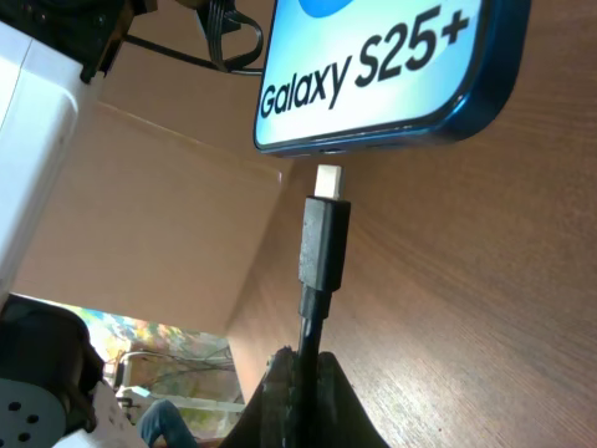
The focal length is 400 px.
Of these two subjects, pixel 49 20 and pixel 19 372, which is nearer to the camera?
pixel 49 20

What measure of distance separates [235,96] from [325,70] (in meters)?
0.745

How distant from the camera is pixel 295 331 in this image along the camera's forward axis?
0.627 metres

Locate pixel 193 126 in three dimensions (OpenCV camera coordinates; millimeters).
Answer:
(-202, -188, 783)

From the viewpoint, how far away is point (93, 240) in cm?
79.1

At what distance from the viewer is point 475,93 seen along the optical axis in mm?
55

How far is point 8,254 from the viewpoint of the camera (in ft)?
0.768

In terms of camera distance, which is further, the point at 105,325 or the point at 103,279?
the point at 105,325

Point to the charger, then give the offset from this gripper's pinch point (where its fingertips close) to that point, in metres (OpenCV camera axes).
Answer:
(325, 237), offset (0.002, -0.032, -0.013)

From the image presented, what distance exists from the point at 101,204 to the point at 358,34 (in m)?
0.800

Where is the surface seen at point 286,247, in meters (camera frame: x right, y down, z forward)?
(-0.021, 0.043, 0.755)

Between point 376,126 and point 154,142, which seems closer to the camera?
point 376,126

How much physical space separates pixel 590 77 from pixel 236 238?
685 millimetres

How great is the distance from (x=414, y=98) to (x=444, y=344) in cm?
35.1

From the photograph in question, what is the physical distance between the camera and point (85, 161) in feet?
2.458

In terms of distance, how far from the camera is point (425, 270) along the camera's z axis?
0.416 metres

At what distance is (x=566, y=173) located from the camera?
31.0cm

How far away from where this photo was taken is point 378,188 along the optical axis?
544mm
